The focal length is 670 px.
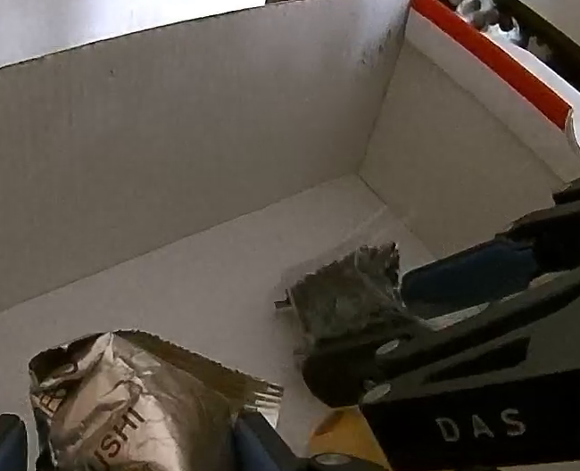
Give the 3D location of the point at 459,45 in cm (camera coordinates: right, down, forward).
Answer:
(7.2, -7.7, 26.3)

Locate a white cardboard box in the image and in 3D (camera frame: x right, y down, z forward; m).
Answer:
(50, 176), at (-0.079, -0.020, 0.213)

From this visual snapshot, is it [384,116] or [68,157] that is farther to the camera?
[384,116]

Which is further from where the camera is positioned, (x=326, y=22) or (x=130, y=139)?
(x=326, y=22)

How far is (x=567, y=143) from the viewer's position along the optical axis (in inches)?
9.38

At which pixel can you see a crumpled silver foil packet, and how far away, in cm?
(130, 425), 13.3 cm

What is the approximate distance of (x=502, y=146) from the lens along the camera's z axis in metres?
0.266

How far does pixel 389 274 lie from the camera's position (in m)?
0.256

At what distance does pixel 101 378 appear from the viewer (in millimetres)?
142

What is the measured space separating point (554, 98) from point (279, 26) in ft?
0.352

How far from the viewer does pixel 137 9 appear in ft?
3.628

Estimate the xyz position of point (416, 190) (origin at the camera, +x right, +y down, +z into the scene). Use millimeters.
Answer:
(61, -21, 315)

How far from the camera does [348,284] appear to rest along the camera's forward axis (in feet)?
0.826

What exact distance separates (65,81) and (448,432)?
0.148m

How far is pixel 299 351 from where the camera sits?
265mm

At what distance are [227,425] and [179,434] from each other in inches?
0.56

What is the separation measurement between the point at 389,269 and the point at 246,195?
77 mm

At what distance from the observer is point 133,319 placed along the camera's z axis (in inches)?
10.10

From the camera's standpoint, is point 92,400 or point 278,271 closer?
point 92,400
